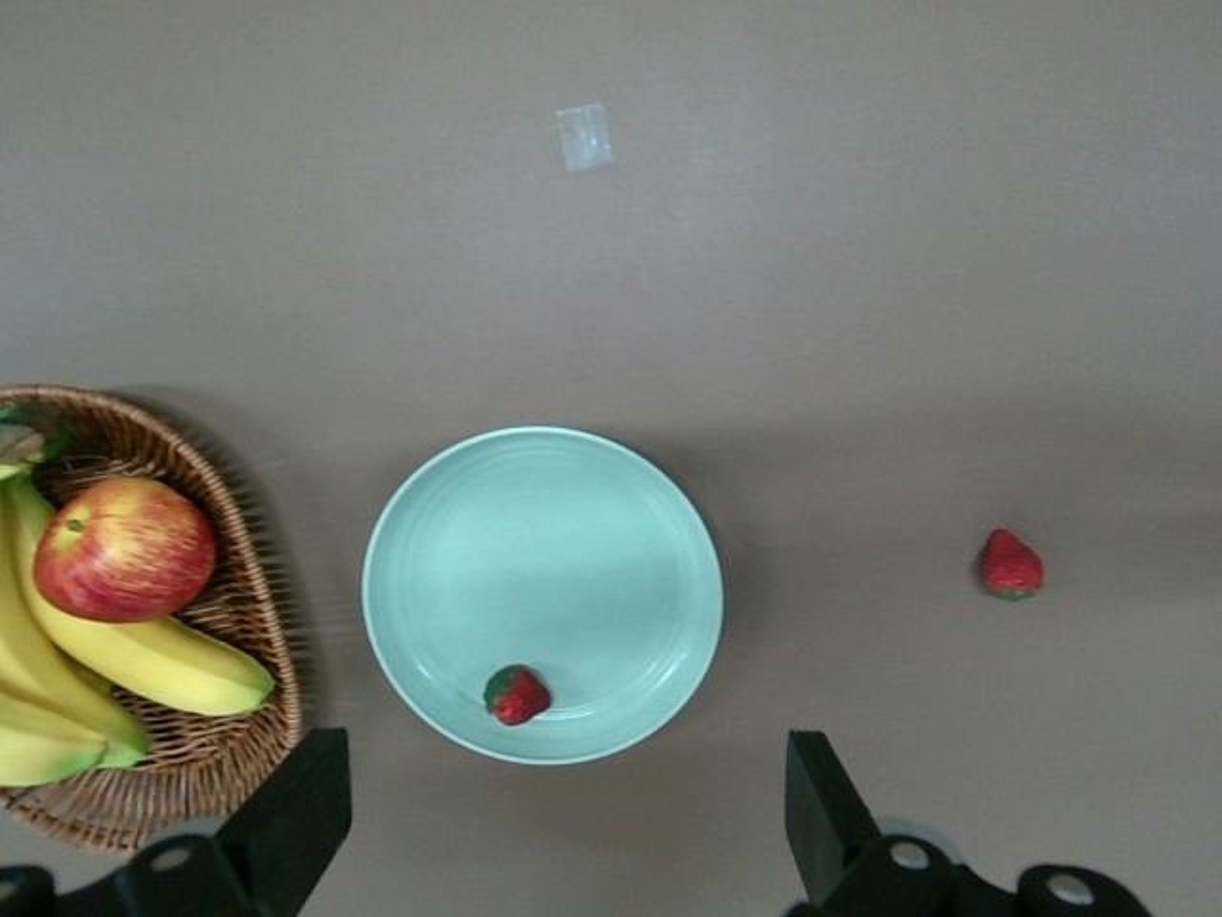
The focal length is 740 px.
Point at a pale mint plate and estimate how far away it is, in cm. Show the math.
Location: (543, 572)
Opposite edges: (361, 596), (722, 596)
Size in the image = 722 - 361 = 361 px
Actual size ≈ 19.8 cm
Distance from the camera = focal length · actual size / size in the image = 740 · 19.8 / 361 = 40.6 cm
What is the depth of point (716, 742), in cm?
45.1
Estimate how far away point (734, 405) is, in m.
0.408
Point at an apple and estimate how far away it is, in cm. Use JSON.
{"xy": [125, 551], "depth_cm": 35.1}
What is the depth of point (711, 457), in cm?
41.4
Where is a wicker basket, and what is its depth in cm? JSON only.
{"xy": [249, 631], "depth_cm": 42.4}
